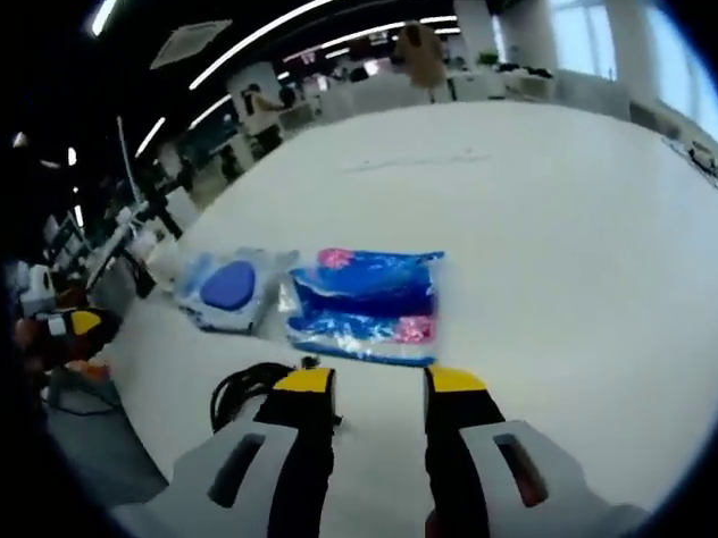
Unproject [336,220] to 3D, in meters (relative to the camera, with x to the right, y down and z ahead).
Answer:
(-0.030, -0.065, 0.318)

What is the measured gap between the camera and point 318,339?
0.626ft

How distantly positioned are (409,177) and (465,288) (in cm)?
22.4

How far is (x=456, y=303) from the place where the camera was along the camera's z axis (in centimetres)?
18.1

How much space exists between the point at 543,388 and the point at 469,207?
0.701 feet

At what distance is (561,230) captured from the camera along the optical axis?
0.615 feet

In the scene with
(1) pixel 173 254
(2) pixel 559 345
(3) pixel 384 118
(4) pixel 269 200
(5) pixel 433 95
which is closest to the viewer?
(2) pixel 559 345

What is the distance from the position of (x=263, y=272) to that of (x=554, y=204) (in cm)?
36.8

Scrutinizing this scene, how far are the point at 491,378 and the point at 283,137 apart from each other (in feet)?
9.887

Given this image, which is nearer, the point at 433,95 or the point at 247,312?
the point at 247,312

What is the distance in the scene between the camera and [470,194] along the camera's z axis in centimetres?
27.3

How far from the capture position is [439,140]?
1.429 feet

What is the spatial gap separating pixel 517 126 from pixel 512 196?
0.358 meters

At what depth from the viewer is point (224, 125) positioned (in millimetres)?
3059

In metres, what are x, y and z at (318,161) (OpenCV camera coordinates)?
(-0.100, -0.260, 0.541)

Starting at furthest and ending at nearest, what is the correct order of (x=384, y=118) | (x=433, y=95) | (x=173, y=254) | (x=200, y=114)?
(x=200, y=114) → (x=433, y=95) → (x=384, y=118) → (x=173, y=254)

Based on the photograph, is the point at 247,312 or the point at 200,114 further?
the point at 200,114

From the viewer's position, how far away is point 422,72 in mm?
1878

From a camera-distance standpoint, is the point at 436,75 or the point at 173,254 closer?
the point at 173,254

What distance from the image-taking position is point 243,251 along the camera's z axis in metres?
0.316

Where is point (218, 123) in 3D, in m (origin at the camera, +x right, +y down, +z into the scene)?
(-2.418, -2.429, 3.012)

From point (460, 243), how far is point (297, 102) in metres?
2.859

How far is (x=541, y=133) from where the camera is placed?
0.363 m
